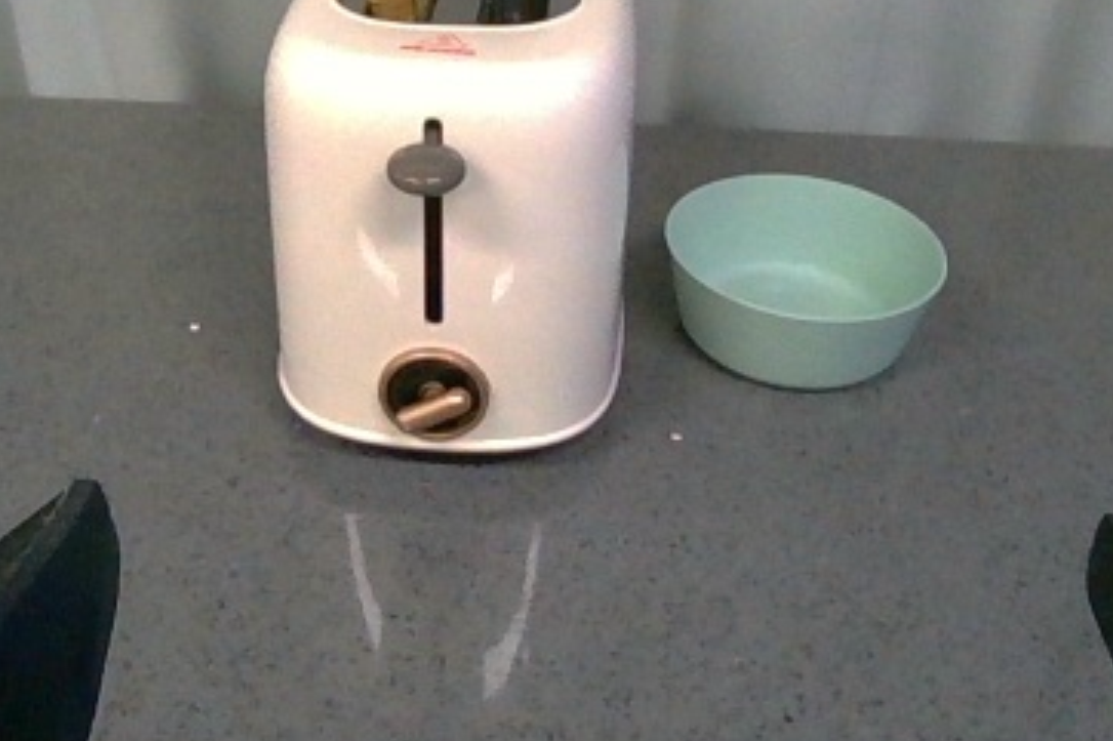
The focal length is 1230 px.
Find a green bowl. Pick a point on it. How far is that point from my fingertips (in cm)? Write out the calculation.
Where the fingertips would meet: at (591, 534), depth ≈ 10.2 cm
Green bowl: at (810, 275), depth ≈ 58.3 cm
Ahead = object depth - fingertip depth = 58.3 - 10.2 = 48.1 cm
Right of the fingertips ≈ 14.6 cm
Down from the fingertips ≈ -2.2 cm
Straight-line distance = sqrt(ahead^2 + right^2 + down^2) = sqrt(48.1^2 + 14.6^2 + (-2.2)^2) = 50.3 cm
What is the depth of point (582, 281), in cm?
42.6
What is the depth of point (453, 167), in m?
0.375
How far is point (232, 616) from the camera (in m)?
0.406
